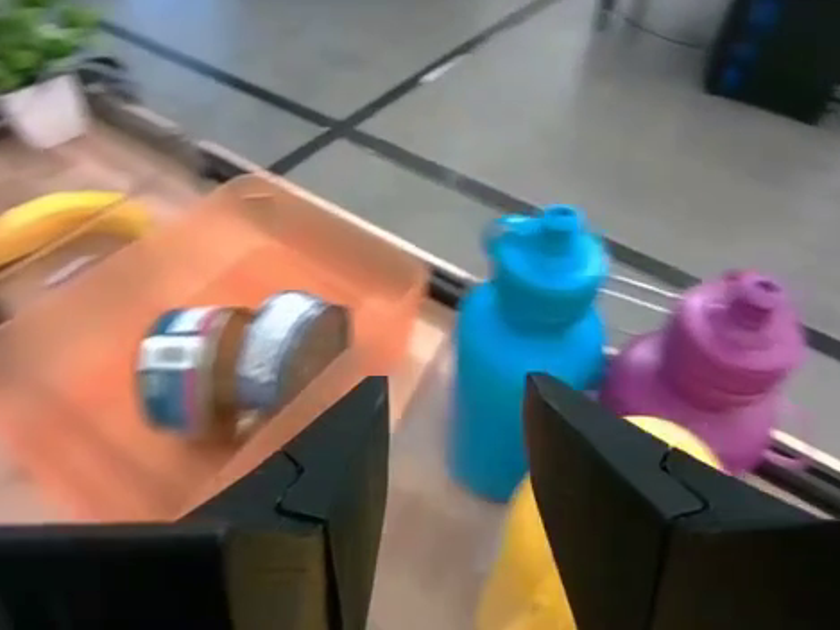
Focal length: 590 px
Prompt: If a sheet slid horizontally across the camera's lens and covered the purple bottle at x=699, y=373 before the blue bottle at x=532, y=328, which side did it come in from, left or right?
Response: right

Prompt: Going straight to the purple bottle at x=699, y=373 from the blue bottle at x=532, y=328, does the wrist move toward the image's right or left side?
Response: right

